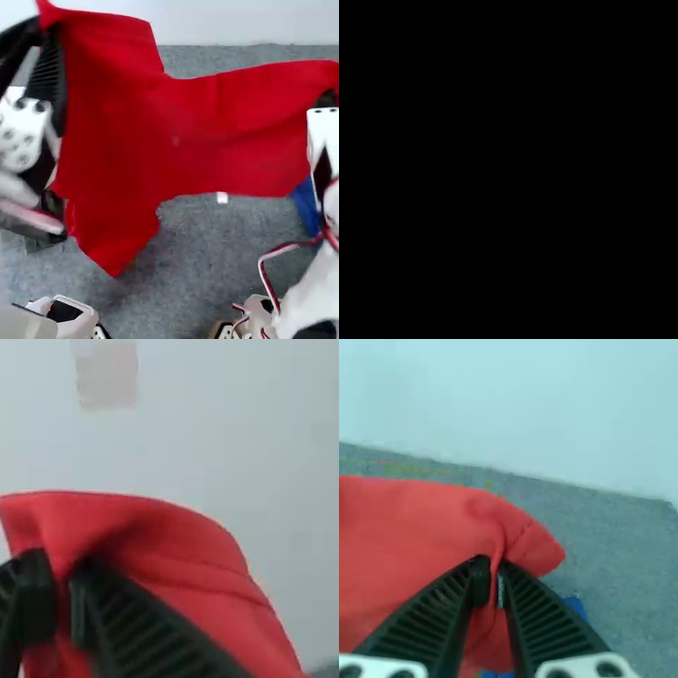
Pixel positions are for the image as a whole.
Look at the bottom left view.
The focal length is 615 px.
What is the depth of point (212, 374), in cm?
60.9
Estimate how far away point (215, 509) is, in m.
0.637
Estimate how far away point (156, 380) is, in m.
0.594
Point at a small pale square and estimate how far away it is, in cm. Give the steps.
Position in the image: (104, 371)
Opposite edges: (76, 374), (139, 370)
Size in the image = √((139 − 76)² + (374 − 370)²) = 63 px
Physical size ≈ 6.2 cm
Distance from the camera = focal length × physical size ÷ size in the image = 615 × 6.2 ÷ 63 = 60.5 cm
